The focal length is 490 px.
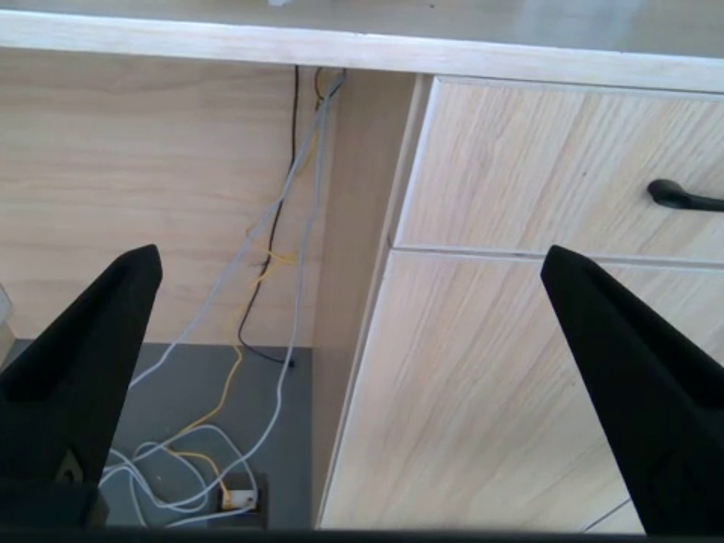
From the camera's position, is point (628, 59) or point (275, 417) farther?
point (275, 417)

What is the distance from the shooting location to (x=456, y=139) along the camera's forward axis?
0.225 m

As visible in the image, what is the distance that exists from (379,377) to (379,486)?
348mm

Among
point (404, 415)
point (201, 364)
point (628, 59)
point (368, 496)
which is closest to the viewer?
point (628, 59)

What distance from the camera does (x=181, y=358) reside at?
4.072ft

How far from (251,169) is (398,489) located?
0.588m

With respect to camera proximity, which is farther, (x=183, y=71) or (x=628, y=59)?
(x=183, y=71)

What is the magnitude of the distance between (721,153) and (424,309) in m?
0.166

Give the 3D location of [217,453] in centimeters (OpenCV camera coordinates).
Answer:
(-32.6, 41.4, 110.5)

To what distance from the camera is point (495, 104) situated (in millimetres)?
212

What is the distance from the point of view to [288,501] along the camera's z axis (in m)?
1.064

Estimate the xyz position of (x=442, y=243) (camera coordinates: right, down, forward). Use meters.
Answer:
(0.043, -0.014, 0.275)

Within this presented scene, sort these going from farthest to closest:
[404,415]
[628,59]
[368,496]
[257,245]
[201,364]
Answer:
[201,364] > [257,245] > [368,496] > [404,415] > [628,59]

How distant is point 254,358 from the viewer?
1264mm

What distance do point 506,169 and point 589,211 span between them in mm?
54

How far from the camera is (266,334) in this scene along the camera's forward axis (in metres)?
1.257

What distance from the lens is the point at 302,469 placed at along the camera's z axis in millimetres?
1109

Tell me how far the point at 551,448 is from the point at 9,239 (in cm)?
107.5

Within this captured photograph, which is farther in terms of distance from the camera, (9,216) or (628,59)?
(9,216)

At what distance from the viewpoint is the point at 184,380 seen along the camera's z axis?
3.956ft

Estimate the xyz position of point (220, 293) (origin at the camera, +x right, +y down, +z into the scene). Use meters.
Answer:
(-0.327, 0.054, 1.142)

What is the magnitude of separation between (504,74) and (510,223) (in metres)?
0.084

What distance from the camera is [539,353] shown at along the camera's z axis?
361 mm
